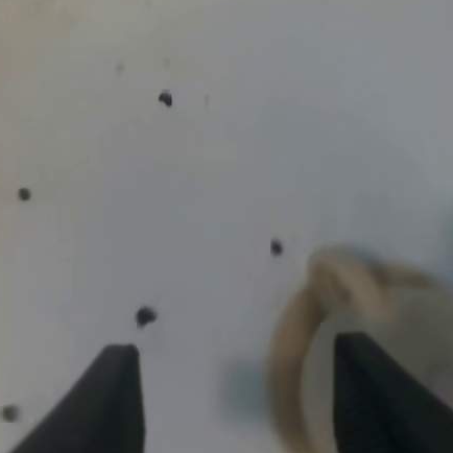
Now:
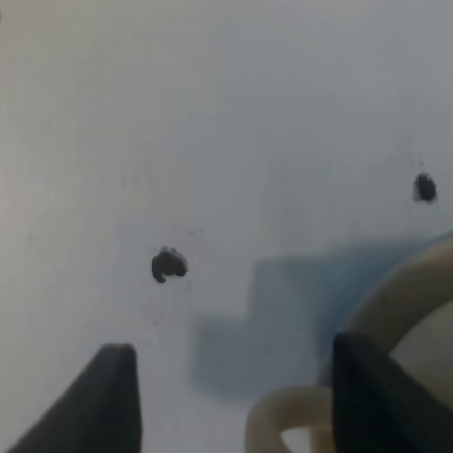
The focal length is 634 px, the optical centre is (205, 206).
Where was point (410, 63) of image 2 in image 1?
[248, 177]
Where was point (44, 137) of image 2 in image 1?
[54, 248]
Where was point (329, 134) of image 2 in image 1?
[215, 219]
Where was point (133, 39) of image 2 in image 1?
[99, 187]
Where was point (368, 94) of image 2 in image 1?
[230, 196]
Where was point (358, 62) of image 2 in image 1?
[221, 180]
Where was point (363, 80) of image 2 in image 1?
[226, 189]
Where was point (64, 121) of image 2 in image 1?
[65, 237]
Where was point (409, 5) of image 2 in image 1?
[240, 150]
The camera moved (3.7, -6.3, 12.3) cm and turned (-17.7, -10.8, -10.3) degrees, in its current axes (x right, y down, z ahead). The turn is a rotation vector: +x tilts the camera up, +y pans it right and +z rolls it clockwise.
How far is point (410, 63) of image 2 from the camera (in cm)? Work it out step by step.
Match in image 1: (248, 177)
Lens distortion: small
Corrected for the turn = (248, 177) rotated by (17.7, 10.8, 10.3) degrees = (402, -12)
Disparity in y = -12 − 63 = -75 px
Pixels from centre = -12 − 206 = -218 px
Depth = (focal length × move down − pixels from centre × move ahead) ÷ disparity = (634 × (-6.3) − (-218) × 12.3) ÷ (-75) = (-3994.2 − (-2681.4)) ÷ (-75) = -1312.8 ÷ (-75) = 17.5 cm
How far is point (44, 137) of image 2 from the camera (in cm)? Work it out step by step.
Match in image 1: (54, 248)
Lens distortion: small
Corrected for the turn = (54, 248) rotated by (17.7, 10.8, 10.3) degrees = (186, 34)
Disparity in x = 186 − 44 = 142 px
Pixels from centre = 186 − 205 = -19 px
Depth = (focal length × move right − pixels from centre × move ahead) ÷ disparity = (634 × 3.7 − (-19) × 12.3) ÷ 142 = (2345.8 − (-233.7)) ÷ 142 = 2579.5 ÷ 142 = 18.2 cm
